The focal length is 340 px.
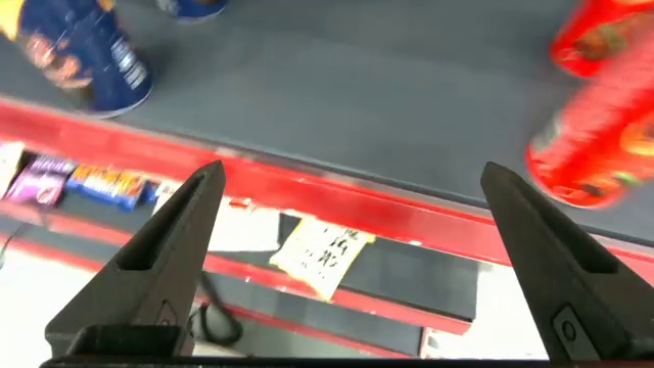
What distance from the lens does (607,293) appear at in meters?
0.068

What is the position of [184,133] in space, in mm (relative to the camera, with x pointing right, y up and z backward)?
(-106, 39, -252)

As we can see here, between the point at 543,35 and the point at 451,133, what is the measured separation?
157 mm

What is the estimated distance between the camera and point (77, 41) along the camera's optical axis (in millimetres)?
204

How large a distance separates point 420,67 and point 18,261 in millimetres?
1438

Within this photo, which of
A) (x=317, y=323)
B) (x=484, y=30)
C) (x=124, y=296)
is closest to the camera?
(x=124, y=296)

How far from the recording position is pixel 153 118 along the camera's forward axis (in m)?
0.260

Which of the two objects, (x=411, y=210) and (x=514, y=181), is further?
(x=411, y=210)

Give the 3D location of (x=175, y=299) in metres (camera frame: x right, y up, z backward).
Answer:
(-0.036, -0.028, -0.081)

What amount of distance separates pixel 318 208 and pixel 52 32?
0.636 ft

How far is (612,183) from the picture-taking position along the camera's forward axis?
194 mm

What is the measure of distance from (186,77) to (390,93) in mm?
171

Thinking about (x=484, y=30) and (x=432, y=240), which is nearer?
(x=432, y=240)

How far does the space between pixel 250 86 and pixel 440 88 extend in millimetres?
154

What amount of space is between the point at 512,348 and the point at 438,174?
0.996m

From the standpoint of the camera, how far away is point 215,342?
988 mm

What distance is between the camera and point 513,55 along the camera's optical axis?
0.955ft

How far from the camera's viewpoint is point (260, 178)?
248 mm

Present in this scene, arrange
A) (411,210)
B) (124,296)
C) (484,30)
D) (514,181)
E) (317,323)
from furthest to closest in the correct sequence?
(317,323) > (484,30) > (411,210) > (514,181) > (124,296)

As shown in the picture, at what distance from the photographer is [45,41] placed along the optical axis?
7.72 inches

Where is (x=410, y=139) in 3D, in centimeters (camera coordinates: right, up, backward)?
(6.2, 3.3, -24.5)

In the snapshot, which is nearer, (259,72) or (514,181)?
(514,181)

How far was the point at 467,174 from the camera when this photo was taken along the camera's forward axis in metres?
0.229
